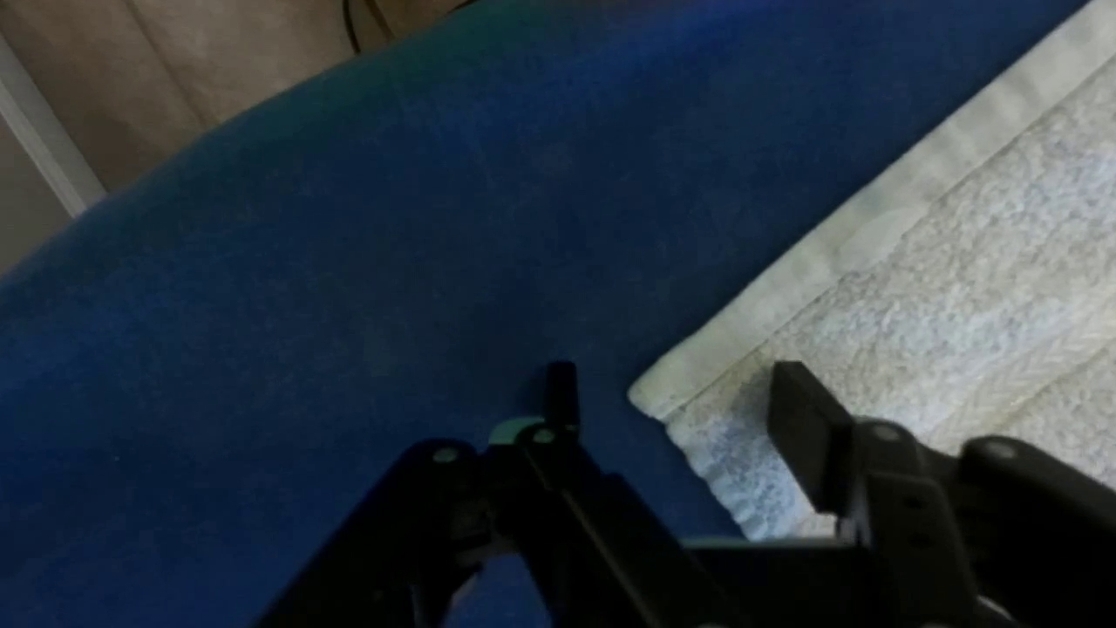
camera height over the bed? 16.5 cm.
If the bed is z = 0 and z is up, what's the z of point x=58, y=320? 0.0 cm.
